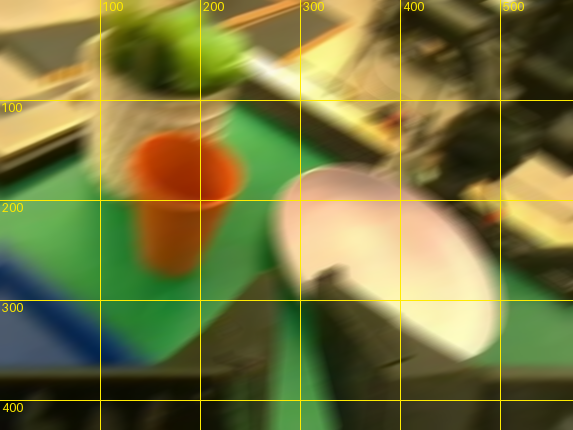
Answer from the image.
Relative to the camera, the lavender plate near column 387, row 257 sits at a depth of 447 millimeters.
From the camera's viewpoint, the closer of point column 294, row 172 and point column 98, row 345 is point column 98, row 345.
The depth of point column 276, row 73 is 657 millimeters.
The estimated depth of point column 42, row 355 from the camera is 256 millimeters.
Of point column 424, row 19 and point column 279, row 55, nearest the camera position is point column 424, row 19.
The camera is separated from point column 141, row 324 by 298 millimeters.
